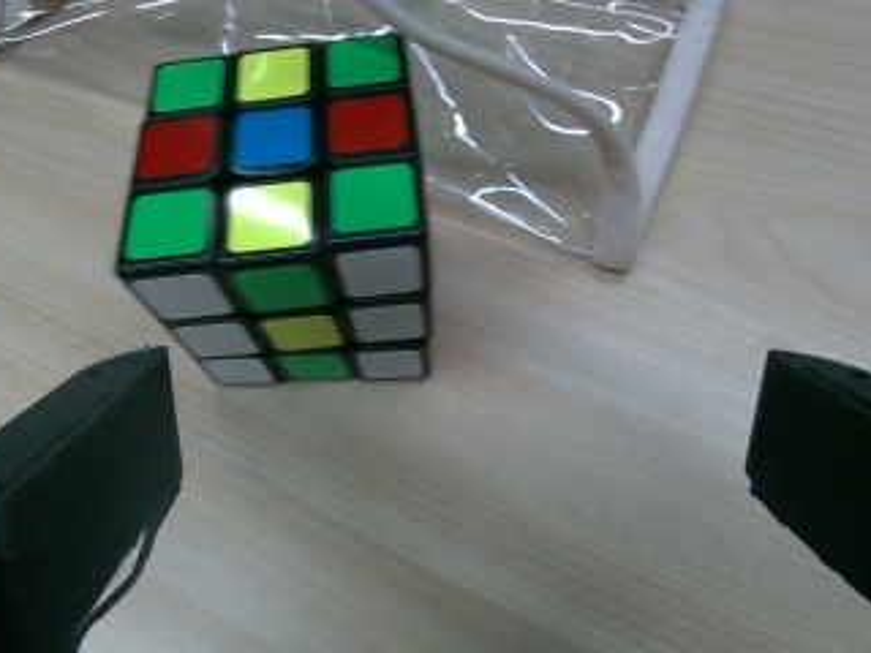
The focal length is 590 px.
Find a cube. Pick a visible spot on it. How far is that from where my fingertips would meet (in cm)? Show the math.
Where the fingertips would meet: at (454, 360), depth ≈ 11.2 cm
Cube: at (273, 221), depth ≈ 10.6 cm
Ahead = object depth - fingertip depth = 10.6 - 11.2 = -0.6 cm
Right of the fingertips ≈ -3.3 cm
Down from the fingertips ≈ -2.5 cm
Distance = √(ahead² + right² + down²) = √((-0.6)² + (-3.3)² + (-2.5)²) = 4.2 cm
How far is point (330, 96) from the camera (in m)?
0.119
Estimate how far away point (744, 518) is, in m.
0.129
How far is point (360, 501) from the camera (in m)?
0.137
